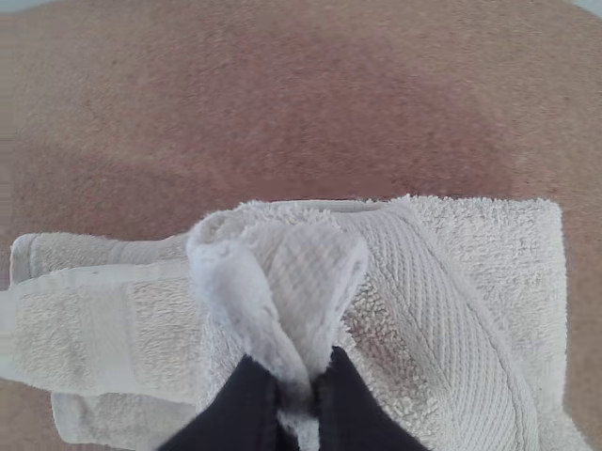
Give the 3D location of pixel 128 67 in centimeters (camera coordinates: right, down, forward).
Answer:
(-9.8, -9.3, 25.4)

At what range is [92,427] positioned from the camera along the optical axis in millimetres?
225

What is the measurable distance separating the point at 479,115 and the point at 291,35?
97 millimetres

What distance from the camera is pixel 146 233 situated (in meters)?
0.244

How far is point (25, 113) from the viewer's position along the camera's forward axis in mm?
269

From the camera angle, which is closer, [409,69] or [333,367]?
[333,367]

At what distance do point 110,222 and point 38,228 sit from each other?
5.4 centimetres

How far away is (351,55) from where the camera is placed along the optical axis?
229mm

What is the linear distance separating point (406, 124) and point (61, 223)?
18.7 centimetres

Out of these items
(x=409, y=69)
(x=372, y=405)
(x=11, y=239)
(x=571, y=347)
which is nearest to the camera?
(x=372, y=405)

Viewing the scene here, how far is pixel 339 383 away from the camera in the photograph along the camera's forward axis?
73 mm

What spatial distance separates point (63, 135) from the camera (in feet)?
0.853

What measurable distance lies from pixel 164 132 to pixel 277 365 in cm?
19.1

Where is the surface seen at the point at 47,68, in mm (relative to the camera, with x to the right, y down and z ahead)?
(-162, -106, 268)

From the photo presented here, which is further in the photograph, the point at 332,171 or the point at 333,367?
the point at 332,171

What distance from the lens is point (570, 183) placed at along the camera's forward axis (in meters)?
0.206

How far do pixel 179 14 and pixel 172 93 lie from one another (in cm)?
4.9

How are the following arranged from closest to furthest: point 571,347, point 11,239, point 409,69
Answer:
point 571,347, point 409,69, point 11,239

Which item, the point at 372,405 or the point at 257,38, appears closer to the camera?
the point at 372,405

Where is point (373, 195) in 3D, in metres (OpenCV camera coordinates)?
(0.028, -0.018, 0.223)

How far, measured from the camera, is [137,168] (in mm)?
247

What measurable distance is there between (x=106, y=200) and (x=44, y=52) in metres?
0.121

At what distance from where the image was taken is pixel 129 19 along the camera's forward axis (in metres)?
0.257
